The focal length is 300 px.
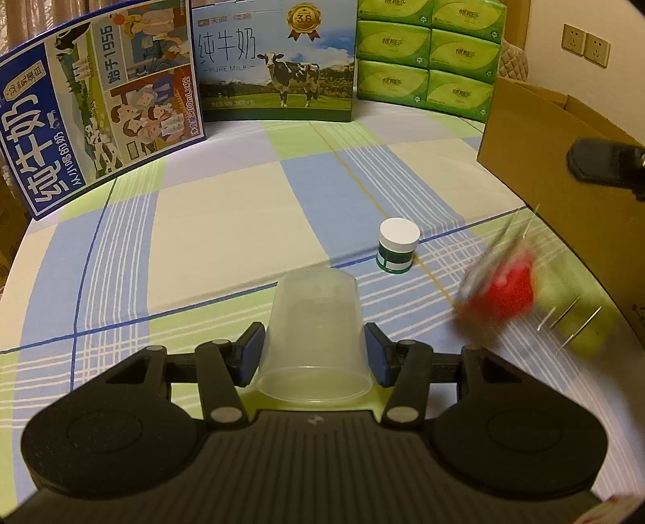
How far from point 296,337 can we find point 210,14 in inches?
17.52

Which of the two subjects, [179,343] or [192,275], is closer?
[179,343]

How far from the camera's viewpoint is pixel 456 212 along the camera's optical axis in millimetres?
281

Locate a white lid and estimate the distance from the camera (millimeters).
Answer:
[398, 247], 212 millimeters

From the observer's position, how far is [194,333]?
0.188 m

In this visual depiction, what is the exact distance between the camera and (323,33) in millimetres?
330

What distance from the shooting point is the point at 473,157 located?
370 mm

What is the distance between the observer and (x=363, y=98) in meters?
0.515

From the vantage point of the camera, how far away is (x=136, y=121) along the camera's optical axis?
0.306 metres

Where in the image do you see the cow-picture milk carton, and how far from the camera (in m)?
(274,61), 0.365 m

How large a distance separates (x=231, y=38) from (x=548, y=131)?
0.426 meters

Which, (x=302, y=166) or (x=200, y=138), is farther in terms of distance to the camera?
(x=200, y=138)

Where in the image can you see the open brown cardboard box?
(564, 202)

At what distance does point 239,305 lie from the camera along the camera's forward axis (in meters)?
0.206

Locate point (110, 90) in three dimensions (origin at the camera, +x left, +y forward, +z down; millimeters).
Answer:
(243, 256, -196)

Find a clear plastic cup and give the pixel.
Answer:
[315, 335]

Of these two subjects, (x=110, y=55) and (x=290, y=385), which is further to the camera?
(x=110, y=55)

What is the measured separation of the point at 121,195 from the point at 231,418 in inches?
13.36

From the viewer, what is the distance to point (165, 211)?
27.8 cm

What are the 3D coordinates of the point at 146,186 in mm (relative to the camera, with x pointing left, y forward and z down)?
(202, 313, -83)

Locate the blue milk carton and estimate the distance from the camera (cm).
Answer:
(101, 121), 27.2 cm

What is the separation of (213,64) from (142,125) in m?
0.149
